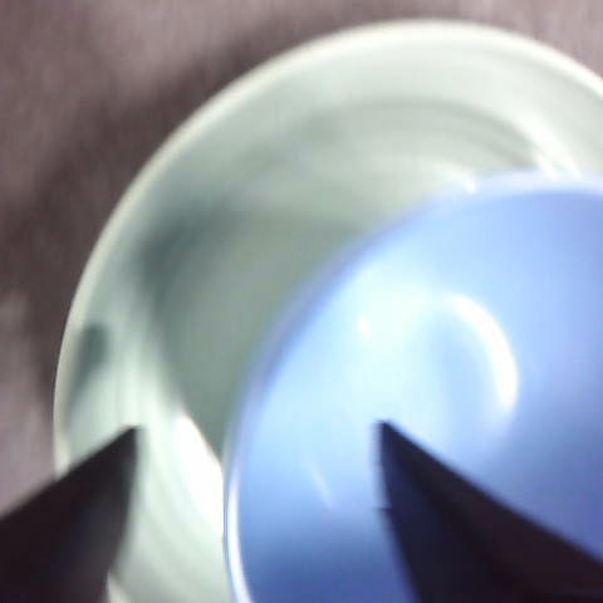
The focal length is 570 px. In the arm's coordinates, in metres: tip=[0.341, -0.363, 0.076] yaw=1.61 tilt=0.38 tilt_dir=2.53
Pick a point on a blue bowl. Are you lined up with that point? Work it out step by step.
Blue bowl: pixel (484, 325)
Going straight down, the gripper lands at: (228, 396)
Offset right in the image ≈ 0.078 m
Offset up in the image ≈ 0.018 m
Image right, in the arm's axes = (cos(yaw), sin(yaw)) = (cos(1.61), sin(1.61)) = (-0.039, 0.999)
Image up, in the arm's axes = (-sin(yaw), cos(yaw)) = (-0.999, -0.039)
Move = offset right × image right + offset up × image up = 0.078 × (-0.039, 0.999) + 0.018 × (-0.999, -0.039) = (-0.021, 0.077) m
Target = tip + move = (0.341, -0.363) + (-0.021, 0.077) = (0.320, -0.286) m
Distance to move = √((-0.021)² + 0.077²) = 0.080 m
Lined up (within 0.02 m)? 0.080 ≥ 0.02, so no
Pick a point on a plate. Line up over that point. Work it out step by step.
Plate: pixel (372, 118)
Going straight down, the gripper lands at: (228, 396)
Offset right in the image ≈ 0.041 m
Offset up in the image ≈ 0.079 m
Image right, in the arm's axes = (cos(yaw), sin(yaw)) = (cos(1.61), sin(1.61)) = (-0.039, 0.999)
Image up, in the arm's axes = (-sin(yaw), cos(yaw)) = (-0.999, -0.039)
Move = offset right × image right + offset up × image up = 0.041 × (-0.039, 0.999) + 0.079 × (-0.999, -0.039) = (-0.081, 0.038) m
Target = tip + move = (0.341, -0.363) + (-0.081, 0.038) = (0.260, -0.325) m
Distance to move = √((-0.081)² + 0.038²) = 0.089 m
Lined up before moving (within 0.02 m)? 0.089 ≥ 0.02, so no
